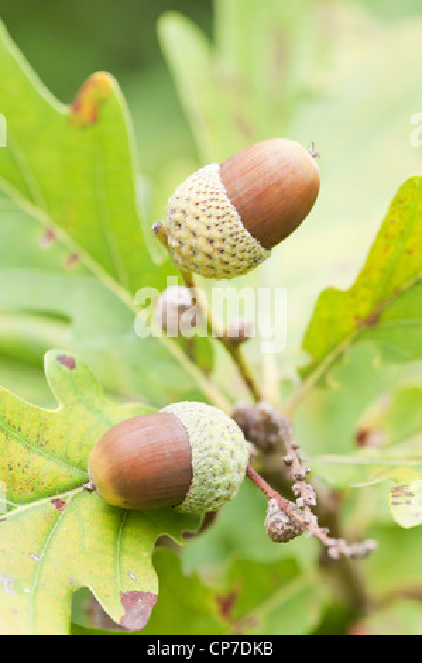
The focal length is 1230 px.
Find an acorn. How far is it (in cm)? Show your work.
Location: (171, 460)
Opposite edges: (88, 470), (247, 450)
Apparent size = sqrt((247 - 88)^2 + (470 - 450)^2) = 160 px
Physical size ≈ 2.5 cm
Depth = focal length * physical size / apparent size = 1230 * 2.5 / 160 = 19.2 cm
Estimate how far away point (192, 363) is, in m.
0.24
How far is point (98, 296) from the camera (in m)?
0.24
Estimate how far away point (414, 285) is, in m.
0.22
